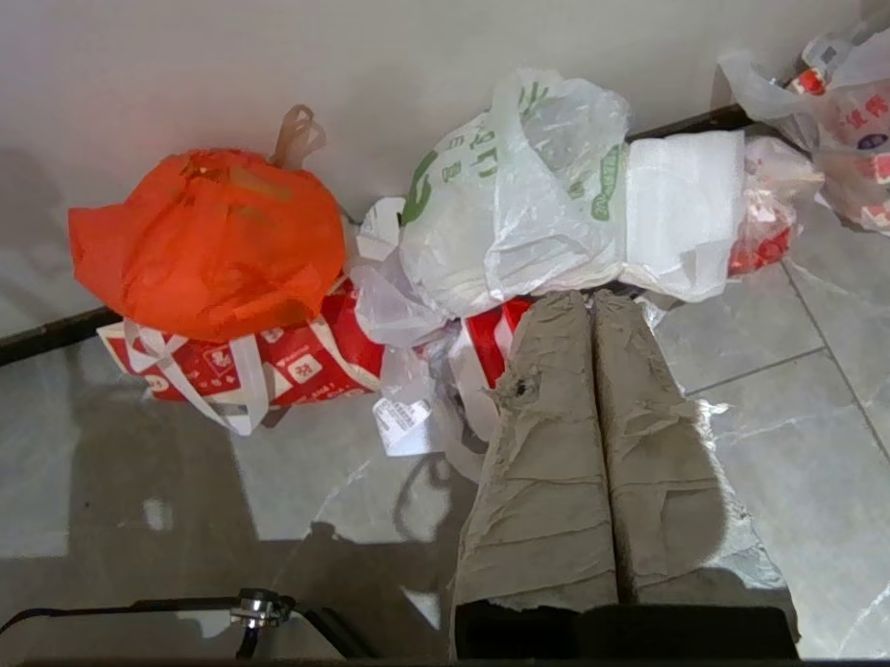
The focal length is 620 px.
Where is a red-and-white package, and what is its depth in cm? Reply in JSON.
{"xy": [234, 369], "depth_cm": 65.3}
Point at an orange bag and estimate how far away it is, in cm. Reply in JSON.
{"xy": [208, 241], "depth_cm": 57.6}
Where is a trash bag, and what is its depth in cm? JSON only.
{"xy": [512, 205], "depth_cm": 60.6}
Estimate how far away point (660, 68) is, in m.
0.788
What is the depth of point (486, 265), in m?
0.636
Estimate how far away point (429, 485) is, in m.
0.774
